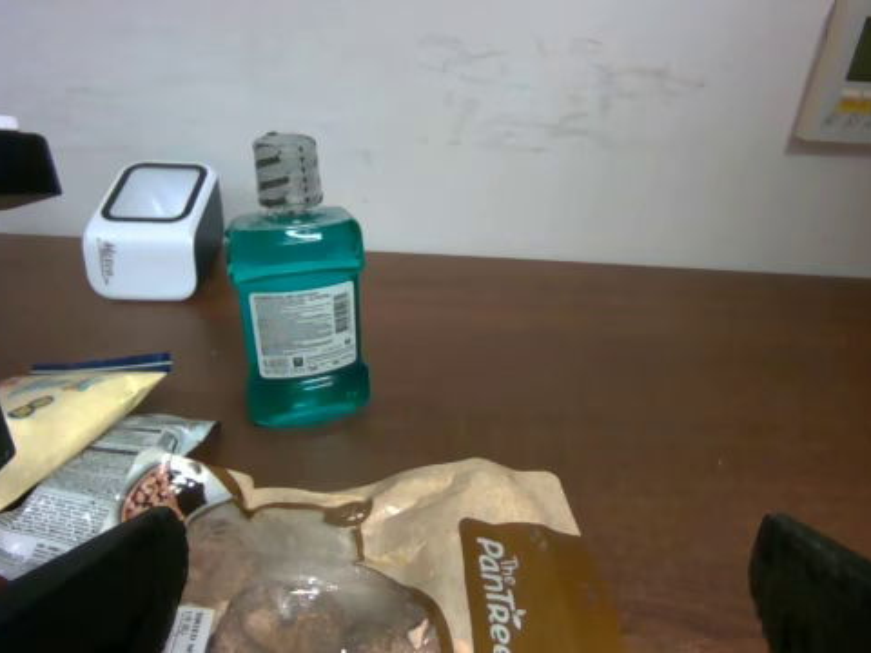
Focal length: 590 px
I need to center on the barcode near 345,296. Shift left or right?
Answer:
Left
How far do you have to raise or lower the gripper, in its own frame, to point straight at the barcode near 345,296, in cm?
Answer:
Down by 5.7 cm
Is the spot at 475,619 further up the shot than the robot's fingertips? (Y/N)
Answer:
N
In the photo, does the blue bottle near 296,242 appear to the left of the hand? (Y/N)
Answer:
Y
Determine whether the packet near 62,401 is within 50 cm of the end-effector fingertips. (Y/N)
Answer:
Y
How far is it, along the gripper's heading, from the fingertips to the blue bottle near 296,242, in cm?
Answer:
Roughly 23.3 cm
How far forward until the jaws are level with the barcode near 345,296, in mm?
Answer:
Roughly 248 mm
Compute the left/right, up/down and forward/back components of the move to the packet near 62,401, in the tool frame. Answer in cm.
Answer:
Left by 20.5 cm / down by 8.7 cm / forward by 17.9 cm
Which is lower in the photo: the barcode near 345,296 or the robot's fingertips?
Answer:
The robot's fingertips
